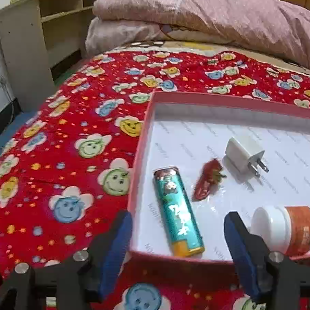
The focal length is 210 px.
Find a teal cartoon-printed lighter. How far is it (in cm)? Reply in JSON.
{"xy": [179, 211], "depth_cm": 16.1}
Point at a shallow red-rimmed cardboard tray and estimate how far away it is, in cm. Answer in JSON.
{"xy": [277, 126], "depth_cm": 24.5}
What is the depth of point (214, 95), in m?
0.228
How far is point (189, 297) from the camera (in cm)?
13.0
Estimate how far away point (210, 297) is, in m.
0.131
